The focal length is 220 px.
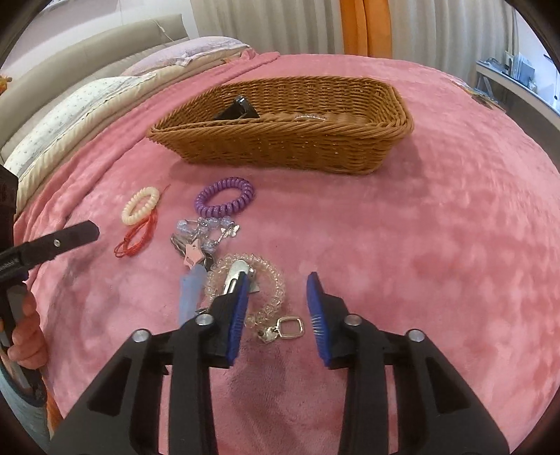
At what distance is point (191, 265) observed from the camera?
14.2 centimetres

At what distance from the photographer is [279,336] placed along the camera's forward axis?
111 mm

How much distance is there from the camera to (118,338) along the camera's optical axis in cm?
11.4

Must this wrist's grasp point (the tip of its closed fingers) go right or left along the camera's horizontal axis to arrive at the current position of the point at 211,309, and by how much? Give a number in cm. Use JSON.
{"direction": "left", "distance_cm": 3.0}

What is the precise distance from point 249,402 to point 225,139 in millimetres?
208

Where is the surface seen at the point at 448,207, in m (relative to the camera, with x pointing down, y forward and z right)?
(-0.018, 0.148, 0.152)

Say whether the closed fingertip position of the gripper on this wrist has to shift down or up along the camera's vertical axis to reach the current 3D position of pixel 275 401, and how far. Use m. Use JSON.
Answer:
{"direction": "down", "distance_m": 0.054}

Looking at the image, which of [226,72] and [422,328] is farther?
[226,72]

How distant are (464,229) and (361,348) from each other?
0.15m

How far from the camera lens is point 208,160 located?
0.24 metres

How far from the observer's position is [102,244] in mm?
183

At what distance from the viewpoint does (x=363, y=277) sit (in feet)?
0.41

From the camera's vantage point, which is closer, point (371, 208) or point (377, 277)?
point (377, 277)

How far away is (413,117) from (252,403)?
40.3cm

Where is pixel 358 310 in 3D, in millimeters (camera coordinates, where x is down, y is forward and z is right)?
(48, 113, 46)

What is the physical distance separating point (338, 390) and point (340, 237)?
101 mm

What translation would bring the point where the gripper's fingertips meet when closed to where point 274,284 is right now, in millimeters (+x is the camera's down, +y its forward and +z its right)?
(-1, 4, -4)

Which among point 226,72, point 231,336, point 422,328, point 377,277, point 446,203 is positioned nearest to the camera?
point 231,336

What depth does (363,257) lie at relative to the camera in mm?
135

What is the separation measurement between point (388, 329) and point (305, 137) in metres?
0.14

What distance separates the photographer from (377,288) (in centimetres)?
11.9

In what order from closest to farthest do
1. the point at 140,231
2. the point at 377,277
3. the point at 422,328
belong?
the point at 422,328 → the point at 377,277 → the point at 140,231

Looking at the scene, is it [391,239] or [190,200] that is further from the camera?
[190,200]

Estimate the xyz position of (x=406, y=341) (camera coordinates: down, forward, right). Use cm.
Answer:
(4.3, 6.3, 4.8)

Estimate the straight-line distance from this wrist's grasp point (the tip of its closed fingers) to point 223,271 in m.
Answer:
0.04

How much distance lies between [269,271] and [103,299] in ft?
0.51

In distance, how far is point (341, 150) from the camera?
162mm
